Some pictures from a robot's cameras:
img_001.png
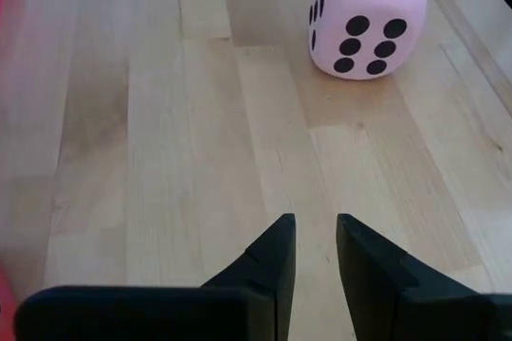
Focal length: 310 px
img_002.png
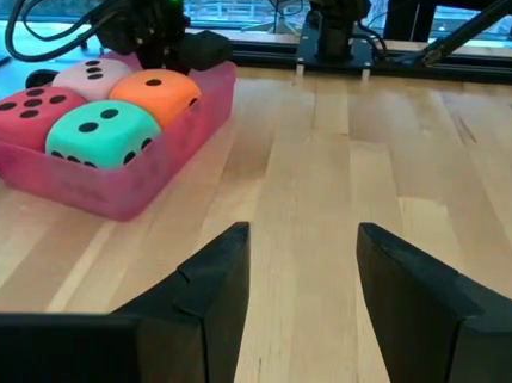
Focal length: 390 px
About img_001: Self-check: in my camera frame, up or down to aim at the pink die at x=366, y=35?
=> up
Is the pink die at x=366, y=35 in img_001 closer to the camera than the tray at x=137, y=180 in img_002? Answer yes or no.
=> Yes.
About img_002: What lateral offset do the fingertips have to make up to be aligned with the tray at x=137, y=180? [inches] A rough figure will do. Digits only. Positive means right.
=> -5
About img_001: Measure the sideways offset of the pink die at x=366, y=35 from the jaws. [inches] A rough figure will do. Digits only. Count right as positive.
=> 2
